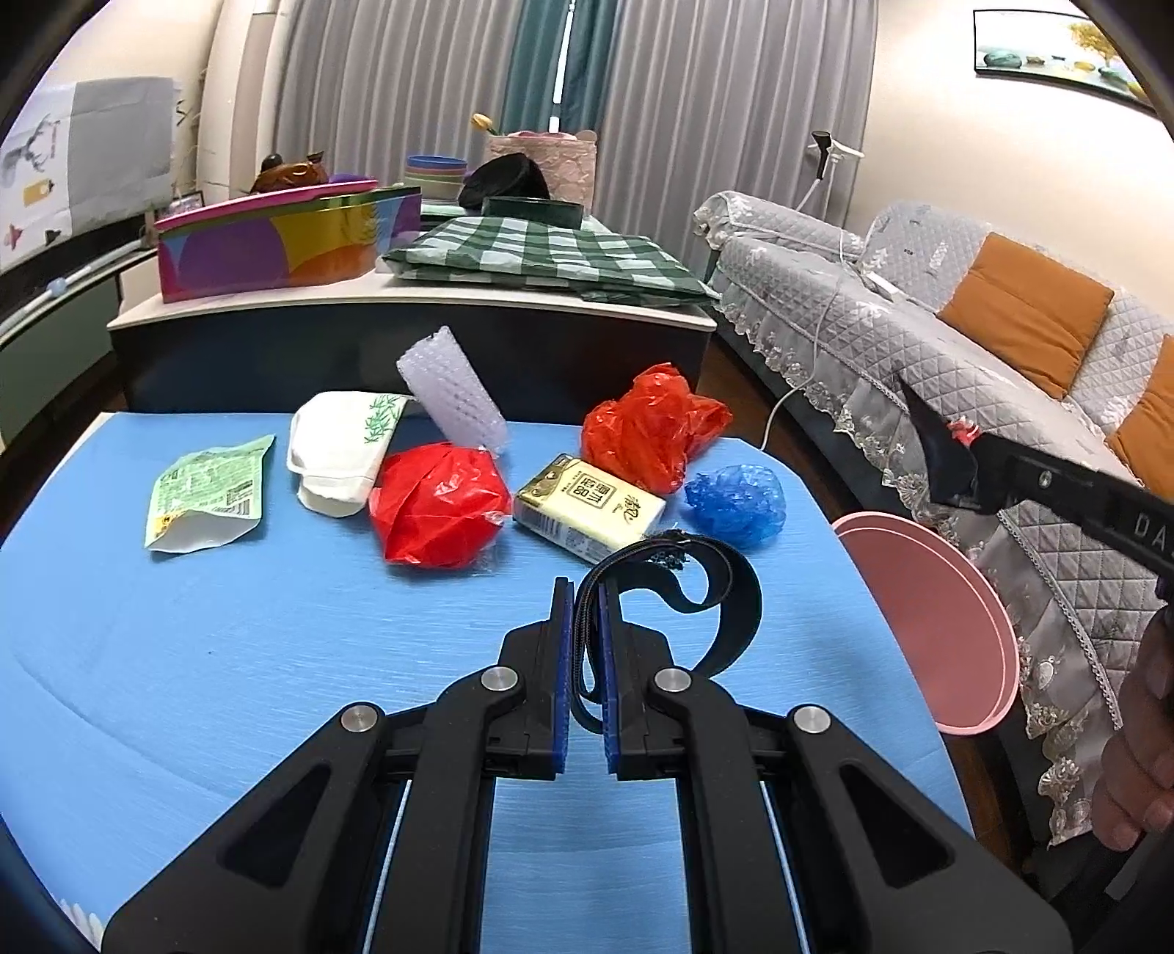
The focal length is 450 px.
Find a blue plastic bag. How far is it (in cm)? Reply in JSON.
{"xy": [739, 505], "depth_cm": 26.1}
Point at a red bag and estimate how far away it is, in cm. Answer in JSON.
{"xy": [642, 439], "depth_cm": 26.6}
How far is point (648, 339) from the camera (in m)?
0.32
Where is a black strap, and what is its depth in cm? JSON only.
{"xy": [646, 564], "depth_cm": 13.0}
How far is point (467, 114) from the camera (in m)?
1.47
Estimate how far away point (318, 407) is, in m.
0.26
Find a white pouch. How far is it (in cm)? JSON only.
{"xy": [340, 432], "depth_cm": 24.8}
